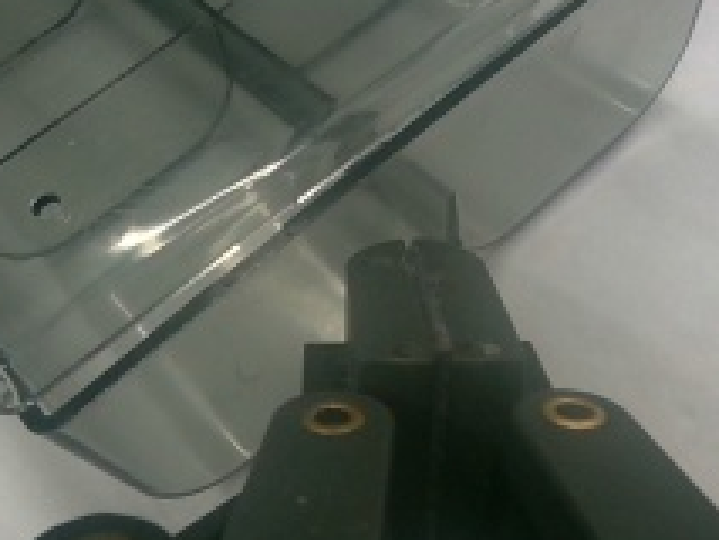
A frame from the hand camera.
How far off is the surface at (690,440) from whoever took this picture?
Approx. 0.109 metres.
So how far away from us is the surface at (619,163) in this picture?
Approx. 0.137 metres.
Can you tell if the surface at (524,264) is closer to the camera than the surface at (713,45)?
Yes.
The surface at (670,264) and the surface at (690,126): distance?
Approx. 0.031 metres.
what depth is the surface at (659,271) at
Approx. 0.124 metres.
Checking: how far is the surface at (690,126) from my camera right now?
Approx. 0.139 metres.
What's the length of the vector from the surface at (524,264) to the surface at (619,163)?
Approx. 0.028 metres.
